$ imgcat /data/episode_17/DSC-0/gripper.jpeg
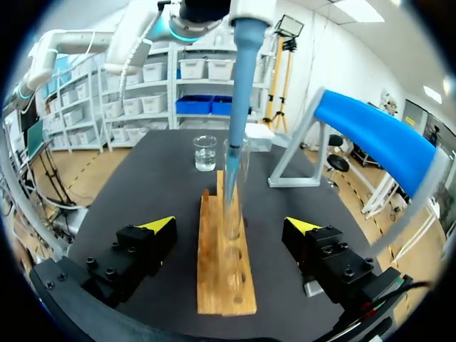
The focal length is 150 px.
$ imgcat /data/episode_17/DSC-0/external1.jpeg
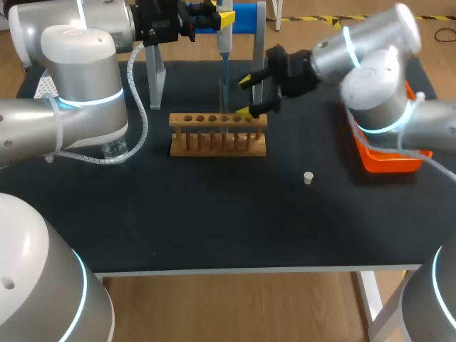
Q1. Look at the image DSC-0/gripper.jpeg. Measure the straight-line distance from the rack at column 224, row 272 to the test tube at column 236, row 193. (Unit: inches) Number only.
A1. 3.6

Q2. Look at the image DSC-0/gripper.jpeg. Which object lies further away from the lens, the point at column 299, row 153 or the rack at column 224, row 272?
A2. point at column 299, row 153

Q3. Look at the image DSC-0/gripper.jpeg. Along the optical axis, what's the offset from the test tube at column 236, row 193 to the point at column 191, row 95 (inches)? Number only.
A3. 73.2

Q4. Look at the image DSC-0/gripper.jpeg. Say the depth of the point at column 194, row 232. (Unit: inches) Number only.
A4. 10.2

